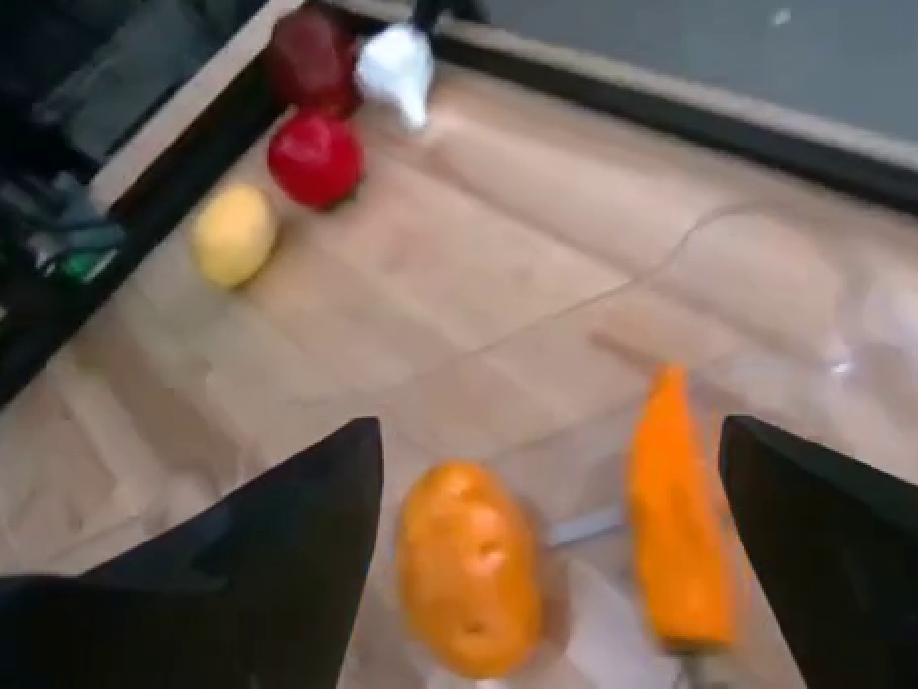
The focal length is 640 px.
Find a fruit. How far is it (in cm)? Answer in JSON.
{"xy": [467, 569], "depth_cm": 27.3}
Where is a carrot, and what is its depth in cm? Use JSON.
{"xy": [673, 511], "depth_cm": 26.8}
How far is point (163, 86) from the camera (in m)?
2.652
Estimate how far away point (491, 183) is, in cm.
45.2
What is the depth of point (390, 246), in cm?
46.0
